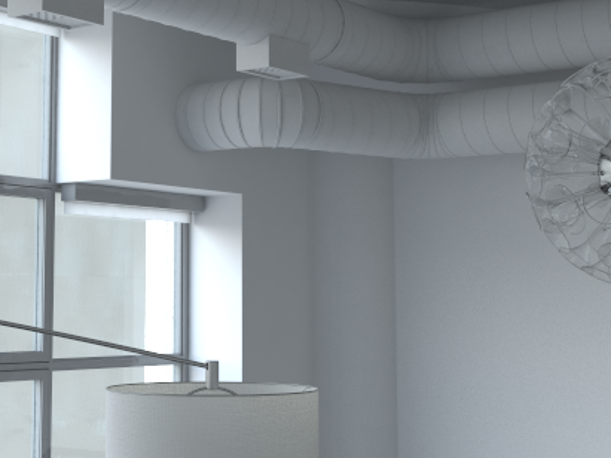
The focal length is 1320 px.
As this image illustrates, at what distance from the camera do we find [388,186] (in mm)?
6823

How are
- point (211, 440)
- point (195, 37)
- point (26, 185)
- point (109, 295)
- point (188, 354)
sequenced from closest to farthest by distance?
point (211, 440)
point (26, 185)
point (195, 37)
point (188, 354)
point (109, 295)

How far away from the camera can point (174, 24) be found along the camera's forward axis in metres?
4.95

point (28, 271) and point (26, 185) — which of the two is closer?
point (26, 185)

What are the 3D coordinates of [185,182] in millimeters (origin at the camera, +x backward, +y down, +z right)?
(-5920, -211, -543)

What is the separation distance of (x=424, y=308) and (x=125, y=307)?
2225 centimetres

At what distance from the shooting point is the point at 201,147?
19.4 ft

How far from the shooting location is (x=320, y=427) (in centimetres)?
669

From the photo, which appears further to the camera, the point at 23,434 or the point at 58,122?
the point at 23,434

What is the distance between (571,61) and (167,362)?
7.62 ft

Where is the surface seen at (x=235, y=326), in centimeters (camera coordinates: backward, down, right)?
(-627, 46, -33)

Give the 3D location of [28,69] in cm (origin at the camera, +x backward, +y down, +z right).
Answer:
(-2670, -329, -569)

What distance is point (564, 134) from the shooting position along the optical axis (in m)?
3.02

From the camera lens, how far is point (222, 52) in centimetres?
619

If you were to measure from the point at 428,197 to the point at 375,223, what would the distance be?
0.30 meters

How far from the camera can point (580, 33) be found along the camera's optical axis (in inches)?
229

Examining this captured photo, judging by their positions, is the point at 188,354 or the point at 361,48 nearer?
the point at 361,48

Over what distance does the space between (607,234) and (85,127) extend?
2.87m

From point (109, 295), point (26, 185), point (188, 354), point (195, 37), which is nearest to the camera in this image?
point (26, 185)

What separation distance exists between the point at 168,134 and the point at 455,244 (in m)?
1.65

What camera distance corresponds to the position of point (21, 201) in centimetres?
2644

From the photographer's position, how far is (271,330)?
644cm

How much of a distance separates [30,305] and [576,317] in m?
21.3
